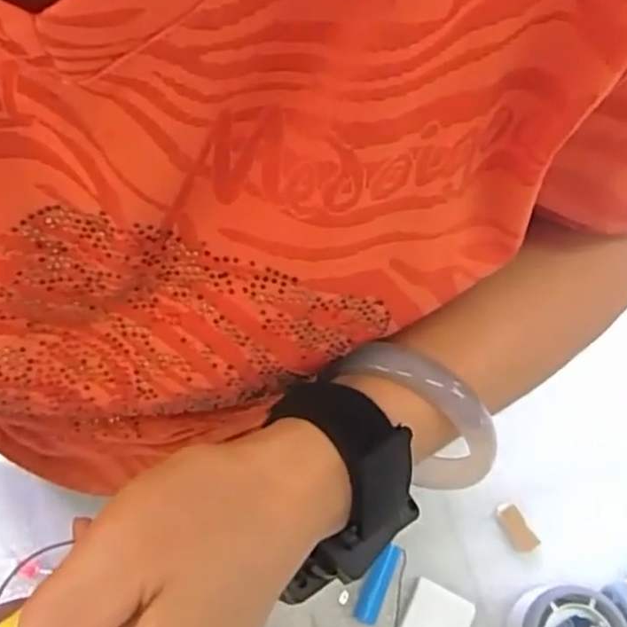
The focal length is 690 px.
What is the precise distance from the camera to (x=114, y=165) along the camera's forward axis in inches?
7.34

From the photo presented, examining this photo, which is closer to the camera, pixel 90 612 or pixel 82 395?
pixel 90 612

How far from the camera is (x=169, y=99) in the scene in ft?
0.556

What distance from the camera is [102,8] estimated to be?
0.481 ft

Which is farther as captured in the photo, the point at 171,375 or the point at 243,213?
the point at 171,375

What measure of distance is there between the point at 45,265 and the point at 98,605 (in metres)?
0.100

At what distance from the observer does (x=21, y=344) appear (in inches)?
9.14

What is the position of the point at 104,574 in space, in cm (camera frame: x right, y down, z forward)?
(-5.3, 6.6, 17.5)

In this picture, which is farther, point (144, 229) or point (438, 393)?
point (438, 393)

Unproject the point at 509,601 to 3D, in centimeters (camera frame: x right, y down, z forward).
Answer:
(12.2, 18.0, 44.0)

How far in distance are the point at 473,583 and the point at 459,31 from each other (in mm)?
374

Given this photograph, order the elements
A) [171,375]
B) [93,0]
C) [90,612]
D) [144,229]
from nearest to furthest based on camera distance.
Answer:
[93,0]
[90,612]
[144,229]
[171,375]

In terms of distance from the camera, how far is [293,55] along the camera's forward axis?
17.5 cm

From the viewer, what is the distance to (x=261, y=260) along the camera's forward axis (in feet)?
0.686

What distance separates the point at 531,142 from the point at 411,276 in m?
0.054

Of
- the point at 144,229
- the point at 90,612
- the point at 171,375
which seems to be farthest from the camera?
the point at 171,375

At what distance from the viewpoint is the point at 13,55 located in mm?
163

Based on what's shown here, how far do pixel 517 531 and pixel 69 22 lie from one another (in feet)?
1.346

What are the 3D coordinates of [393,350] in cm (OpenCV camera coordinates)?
(2.9, 1.4, 25.9)

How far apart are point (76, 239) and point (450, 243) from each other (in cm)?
11.6

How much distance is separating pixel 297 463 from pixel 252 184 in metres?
0.087

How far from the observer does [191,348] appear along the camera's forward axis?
234 millimetres

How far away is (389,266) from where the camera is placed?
214mm
